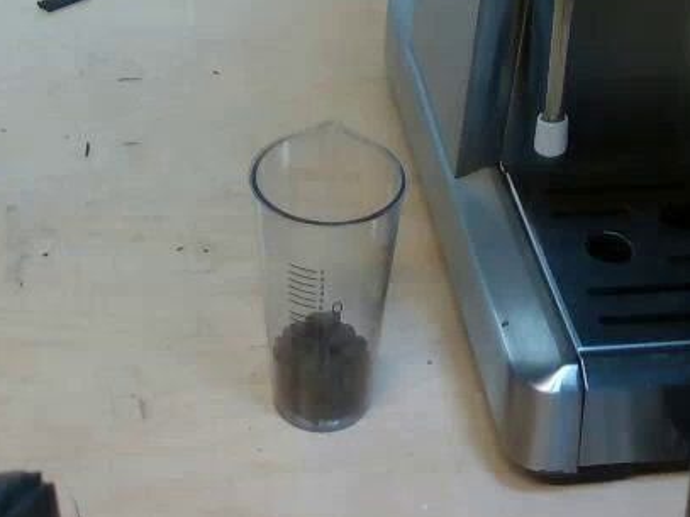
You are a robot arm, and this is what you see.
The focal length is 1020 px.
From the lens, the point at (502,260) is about 41.2 centimeters away.
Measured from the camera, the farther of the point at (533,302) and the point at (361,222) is the point at (533,302).
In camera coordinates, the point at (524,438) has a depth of 37.3 centimeters.
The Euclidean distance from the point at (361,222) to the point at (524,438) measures 10.7 centimeters.
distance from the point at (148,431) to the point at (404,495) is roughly 10.4 centimeters
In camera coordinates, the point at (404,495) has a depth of 38.6 centimeters.
